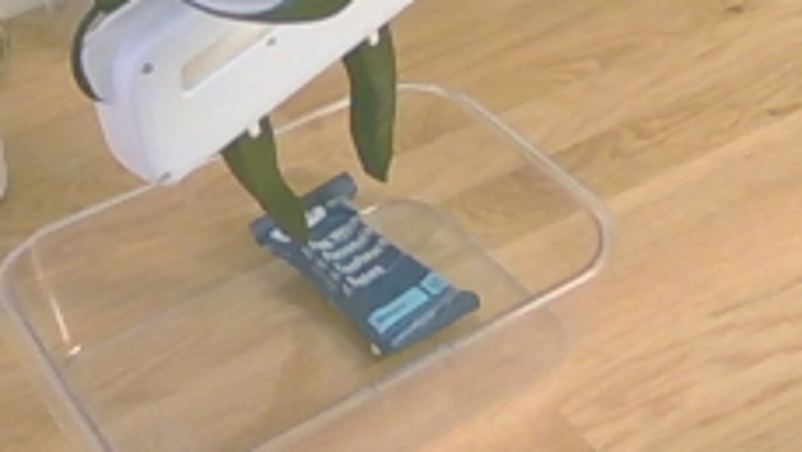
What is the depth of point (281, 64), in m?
0.62
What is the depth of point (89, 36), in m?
0.56
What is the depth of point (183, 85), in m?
0.59
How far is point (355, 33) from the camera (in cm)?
64.4
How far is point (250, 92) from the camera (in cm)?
61.4
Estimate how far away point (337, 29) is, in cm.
63.5
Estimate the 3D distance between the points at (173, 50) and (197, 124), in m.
0.04
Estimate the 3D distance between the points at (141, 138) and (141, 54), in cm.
4.0
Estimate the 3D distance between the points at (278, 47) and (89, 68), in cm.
9.0
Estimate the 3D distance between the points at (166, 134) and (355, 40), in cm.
10.9
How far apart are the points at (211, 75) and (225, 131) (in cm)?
3.1
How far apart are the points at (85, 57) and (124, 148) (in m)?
0.06
